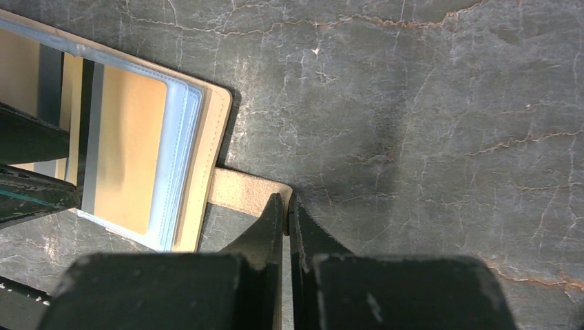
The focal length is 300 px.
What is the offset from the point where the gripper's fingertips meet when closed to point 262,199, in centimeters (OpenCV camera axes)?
(-1.3, 0.1, 0.6)

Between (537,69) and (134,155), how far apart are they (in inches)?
7.46

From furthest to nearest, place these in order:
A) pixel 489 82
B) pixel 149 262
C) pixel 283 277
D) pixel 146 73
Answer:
pixel 146 73 → pixel 489 82 → pixel 283 277 → pixel 149 262

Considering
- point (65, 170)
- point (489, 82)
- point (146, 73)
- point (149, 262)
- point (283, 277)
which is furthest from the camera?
point (65, 170)

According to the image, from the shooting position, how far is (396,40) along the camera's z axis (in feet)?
0.41

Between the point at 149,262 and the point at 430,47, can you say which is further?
the point at 430,47

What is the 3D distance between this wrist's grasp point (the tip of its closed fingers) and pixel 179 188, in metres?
0.06

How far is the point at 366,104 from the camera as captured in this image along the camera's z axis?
0.443ft

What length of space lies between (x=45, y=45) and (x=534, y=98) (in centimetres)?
23.5

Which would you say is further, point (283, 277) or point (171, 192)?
point (171, 192)

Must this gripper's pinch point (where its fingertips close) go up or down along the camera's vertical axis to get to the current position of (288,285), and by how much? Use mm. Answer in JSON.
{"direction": "down", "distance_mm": 19}

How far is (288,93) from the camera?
0.462ft

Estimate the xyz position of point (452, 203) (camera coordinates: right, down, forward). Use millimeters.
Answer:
(75, 17, 138)

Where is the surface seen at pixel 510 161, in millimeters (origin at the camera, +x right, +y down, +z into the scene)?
(96, -2, 129)

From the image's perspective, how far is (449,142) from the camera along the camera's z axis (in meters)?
0.13

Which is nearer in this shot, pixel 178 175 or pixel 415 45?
pixel 415 45

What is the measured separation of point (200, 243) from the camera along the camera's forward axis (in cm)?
17.2

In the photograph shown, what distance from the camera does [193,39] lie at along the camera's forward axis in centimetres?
14.4

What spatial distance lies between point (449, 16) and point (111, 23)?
159 millimetres

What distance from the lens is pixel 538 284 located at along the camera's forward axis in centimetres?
13.9

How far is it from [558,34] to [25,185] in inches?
8.77

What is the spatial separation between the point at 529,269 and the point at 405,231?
0.06 metres

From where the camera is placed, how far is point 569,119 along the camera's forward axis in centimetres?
12.1

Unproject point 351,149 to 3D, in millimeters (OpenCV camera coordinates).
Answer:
(29, -8, 141)

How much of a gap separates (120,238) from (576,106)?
240 mm

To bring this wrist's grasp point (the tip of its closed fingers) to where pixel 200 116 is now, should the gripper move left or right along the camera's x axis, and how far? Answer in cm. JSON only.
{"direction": "left", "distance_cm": 4.2}

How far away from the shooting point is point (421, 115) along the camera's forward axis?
0.432 ft
